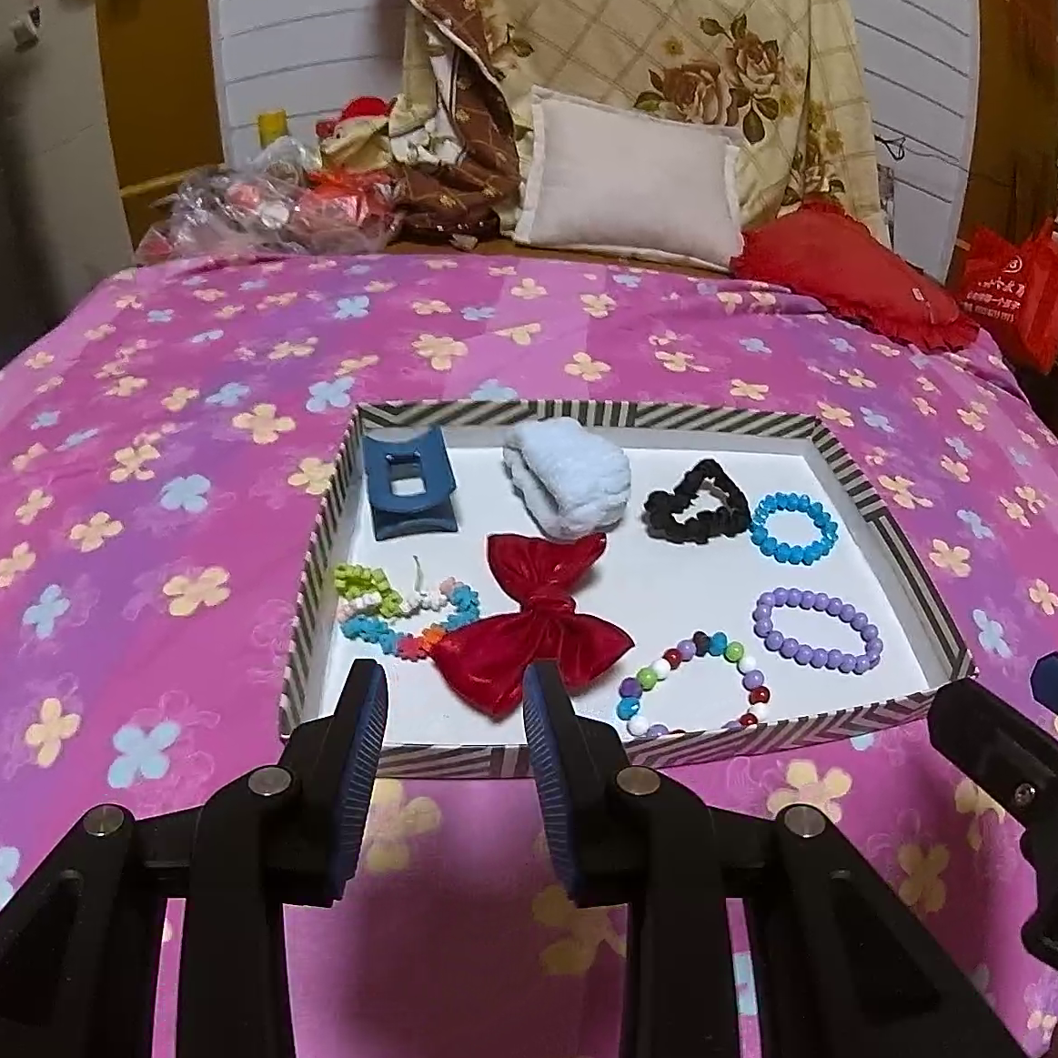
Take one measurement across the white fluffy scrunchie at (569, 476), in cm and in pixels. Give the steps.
Real size ≈ 6.9 cm
Edges: (512, 489), (629, 464)
Apparent size = √((629 − 512)² + (489 − 464)²) = 120 px
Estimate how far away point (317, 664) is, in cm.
23.7
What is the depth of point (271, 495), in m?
0.346
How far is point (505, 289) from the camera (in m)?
0.595
